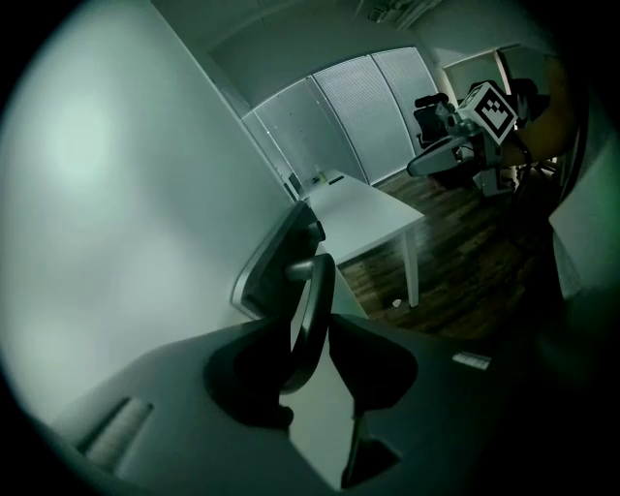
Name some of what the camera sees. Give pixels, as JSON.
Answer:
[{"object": "door handle", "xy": [308, 311]}]

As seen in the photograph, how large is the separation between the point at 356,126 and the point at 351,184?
1845mm

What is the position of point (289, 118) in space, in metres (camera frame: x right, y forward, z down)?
(-0.349, 1.948, -2.077)

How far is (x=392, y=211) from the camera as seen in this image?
21.98 inches

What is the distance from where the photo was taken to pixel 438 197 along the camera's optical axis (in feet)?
4.568

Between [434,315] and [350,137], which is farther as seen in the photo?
[350,137]

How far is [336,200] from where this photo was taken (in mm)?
987

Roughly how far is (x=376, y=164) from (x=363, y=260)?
1.979 meters

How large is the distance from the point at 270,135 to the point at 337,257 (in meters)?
2.563

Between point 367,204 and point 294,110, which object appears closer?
point 367,204

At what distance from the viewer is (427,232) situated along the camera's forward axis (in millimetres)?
1172

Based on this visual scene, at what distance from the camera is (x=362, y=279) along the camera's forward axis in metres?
1.232

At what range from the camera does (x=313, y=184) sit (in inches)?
72.57

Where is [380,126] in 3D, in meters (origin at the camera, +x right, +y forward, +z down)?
(1.206, 1.968, -2.047)

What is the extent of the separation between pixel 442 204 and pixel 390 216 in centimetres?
141.5

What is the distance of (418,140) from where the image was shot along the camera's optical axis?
1.747m

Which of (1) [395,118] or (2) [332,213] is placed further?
(1) [395,118]

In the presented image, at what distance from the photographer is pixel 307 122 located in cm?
199.0
